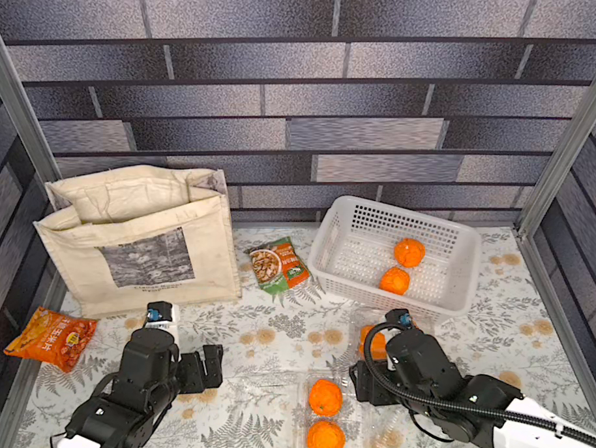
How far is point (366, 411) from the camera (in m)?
0.925
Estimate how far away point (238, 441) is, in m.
0.883
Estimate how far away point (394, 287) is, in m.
1.049
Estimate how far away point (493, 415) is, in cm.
54.3
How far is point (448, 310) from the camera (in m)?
0.953
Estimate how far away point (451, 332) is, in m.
1.038
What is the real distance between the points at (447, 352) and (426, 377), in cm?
42.1
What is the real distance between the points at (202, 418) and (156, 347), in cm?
36.6
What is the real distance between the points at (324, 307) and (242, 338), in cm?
20.0
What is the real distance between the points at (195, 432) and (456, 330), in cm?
59.3
